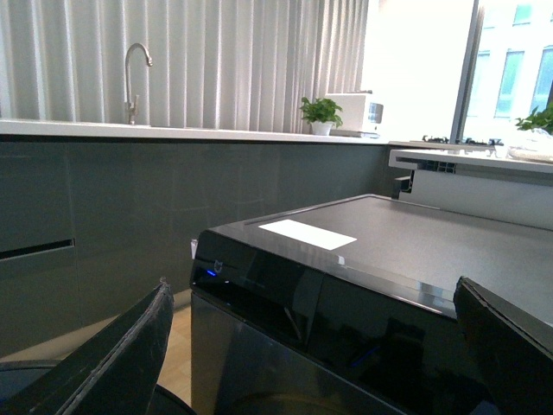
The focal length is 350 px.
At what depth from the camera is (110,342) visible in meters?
0.074

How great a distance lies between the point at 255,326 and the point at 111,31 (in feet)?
5.577

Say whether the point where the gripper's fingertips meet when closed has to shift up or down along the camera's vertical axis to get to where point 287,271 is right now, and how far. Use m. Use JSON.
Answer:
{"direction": "down", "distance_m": 0.044}

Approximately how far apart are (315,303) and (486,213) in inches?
21.85

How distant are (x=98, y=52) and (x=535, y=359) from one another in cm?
185.4

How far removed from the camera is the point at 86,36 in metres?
1.518

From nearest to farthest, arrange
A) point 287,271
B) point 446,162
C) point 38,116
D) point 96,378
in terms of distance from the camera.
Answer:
point 96,378, point 287,271, point 446,162, point 38,116

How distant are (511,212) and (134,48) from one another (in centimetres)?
170.9

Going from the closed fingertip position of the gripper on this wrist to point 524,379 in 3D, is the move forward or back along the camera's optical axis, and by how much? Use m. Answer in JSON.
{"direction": "back", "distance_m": 0.025}

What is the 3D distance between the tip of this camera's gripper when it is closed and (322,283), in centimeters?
26.8

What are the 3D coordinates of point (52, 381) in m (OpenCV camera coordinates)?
(-0.043, 0.032, 0.065)

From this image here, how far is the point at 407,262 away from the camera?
42.5cm

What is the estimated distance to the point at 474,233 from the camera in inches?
22.99

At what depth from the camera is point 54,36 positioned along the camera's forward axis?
143.2 centimetres

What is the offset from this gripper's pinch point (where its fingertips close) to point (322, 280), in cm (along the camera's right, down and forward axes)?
(4.0, 4.9, 26.0)

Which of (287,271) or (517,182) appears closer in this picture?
(287,271)

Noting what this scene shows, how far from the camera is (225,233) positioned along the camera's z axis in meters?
0.456

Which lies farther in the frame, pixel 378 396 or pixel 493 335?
pixel 378 396

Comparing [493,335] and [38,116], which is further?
[38,116]

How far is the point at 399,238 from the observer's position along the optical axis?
0.525 meters

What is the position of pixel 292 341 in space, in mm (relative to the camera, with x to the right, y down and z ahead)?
(17, 144, 381)

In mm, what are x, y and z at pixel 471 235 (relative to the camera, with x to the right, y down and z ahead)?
(324, 40, 571)

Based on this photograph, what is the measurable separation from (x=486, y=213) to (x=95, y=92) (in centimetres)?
163.1

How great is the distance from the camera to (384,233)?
544 mm

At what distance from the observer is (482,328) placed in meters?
0.087

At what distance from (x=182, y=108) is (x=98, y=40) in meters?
0.531

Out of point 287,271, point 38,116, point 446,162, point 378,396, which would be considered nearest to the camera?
point 378,396
